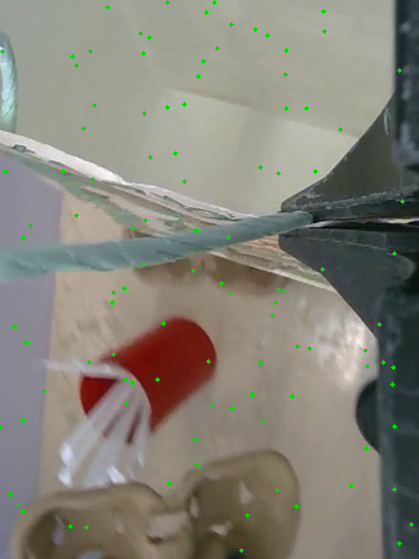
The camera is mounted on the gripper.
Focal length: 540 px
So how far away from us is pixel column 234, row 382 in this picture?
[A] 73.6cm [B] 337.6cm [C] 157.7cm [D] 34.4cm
A
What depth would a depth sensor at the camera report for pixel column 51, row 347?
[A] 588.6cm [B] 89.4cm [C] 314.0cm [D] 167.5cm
B
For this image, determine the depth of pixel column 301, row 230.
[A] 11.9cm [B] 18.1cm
A
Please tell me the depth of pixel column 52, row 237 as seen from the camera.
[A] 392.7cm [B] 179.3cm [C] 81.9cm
C
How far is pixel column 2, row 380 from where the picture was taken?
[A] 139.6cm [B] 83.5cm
B
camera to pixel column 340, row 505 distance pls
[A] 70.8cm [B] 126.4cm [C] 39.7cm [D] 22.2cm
A
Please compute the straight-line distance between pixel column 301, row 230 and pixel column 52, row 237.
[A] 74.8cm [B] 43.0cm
A
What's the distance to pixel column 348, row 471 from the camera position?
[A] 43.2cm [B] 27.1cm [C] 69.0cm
C
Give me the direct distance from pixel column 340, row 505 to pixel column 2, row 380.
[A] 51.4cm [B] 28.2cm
A
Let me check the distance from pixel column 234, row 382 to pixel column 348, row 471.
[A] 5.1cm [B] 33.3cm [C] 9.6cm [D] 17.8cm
D
